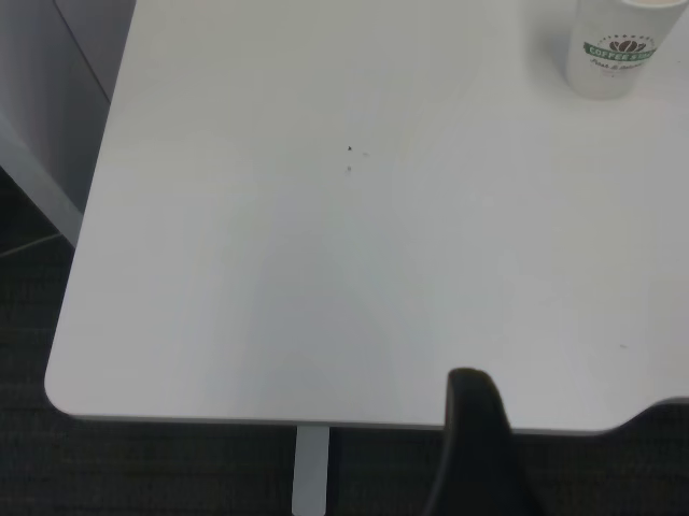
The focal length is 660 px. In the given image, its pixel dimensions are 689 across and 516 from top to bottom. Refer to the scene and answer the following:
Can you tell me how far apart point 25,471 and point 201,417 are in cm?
108.7

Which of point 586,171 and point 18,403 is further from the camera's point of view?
point 18,403

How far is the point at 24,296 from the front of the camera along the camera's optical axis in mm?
1533

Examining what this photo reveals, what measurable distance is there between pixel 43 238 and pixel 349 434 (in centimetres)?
87.5

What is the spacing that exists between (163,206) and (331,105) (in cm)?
17.4

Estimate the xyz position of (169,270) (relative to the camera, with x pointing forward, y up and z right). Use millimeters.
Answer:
(534, -4, -147)

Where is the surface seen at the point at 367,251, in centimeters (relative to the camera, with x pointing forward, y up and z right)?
(53.2, 1.2, 1.3)

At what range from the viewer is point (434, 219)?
54.1 centimetres

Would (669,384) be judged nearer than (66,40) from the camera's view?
Yes

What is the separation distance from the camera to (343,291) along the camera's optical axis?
0.518 metres

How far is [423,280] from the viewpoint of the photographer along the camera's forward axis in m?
0.518

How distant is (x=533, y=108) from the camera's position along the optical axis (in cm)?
58.2

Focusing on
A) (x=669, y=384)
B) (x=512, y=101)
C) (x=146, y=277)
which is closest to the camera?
(x=669, y=384)

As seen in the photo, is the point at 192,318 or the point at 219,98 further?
the point at 219,98

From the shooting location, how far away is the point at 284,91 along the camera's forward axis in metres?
0.605

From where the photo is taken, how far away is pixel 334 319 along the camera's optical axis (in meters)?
0.508

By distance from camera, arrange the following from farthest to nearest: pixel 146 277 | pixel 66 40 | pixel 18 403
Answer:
pixel 18 403 > pixel 66 40 > pixel 146 277

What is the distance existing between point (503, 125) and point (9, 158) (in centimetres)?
47.3

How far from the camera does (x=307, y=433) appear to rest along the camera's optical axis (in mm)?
1340

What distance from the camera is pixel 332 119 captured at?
589 millimetres

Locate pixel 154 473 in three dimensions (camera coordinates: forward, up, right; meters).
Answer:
(1.347, -0.422, -0.399)

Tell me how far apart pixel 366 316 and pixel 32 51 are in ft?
1.500

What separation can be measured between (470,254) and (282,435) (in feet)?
3.072
